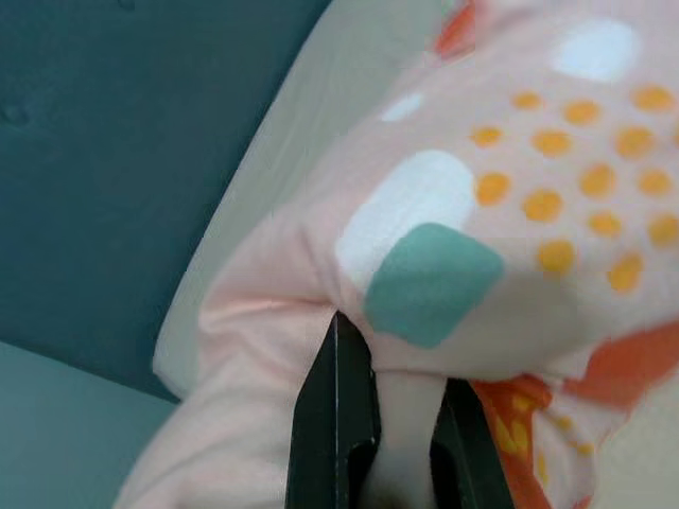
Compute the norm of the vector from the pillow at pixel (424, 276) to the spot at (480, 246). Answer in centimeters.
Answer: 1.0 centimeters or so.
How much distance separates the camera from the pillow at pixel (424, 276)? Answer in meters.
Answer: The depth is 0.068 meters.
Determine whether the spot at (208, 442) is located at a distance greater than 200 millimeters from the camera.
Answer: no
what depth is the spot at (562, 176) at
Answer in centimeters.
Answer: Maybe 7.2 centimeters.
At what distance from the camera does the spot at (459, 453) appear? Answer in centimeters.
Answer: Approximately 6.6 centimeters.
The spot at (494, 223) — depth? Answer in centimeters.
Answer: 6.8 centimeters.
